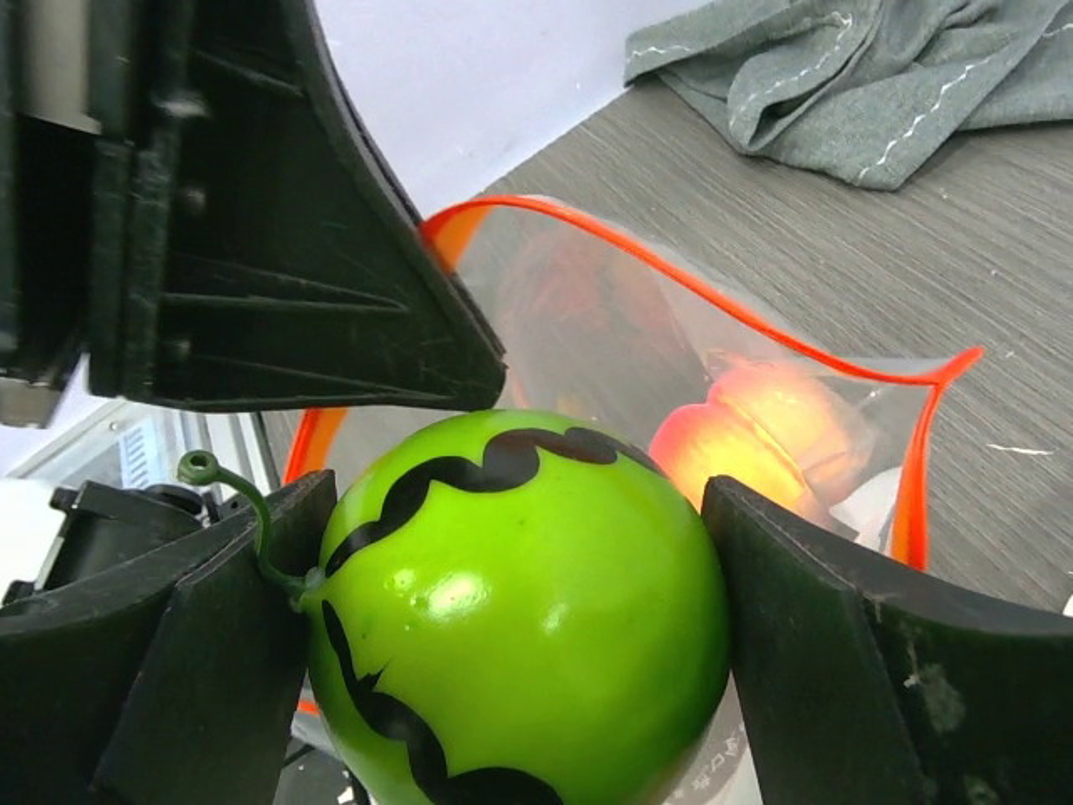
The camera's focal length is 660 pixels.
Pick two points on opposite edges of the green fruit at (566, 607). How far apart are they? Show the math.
Actual size ≈ 7.3 cm
Edge pixels: (302, 607), (725, 607)
Apparent size = 725 − 302 = 423 px
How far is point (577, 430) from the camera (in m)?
0.126
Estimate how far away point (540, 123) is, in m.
0.602
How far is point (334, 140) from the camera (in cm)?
10.9
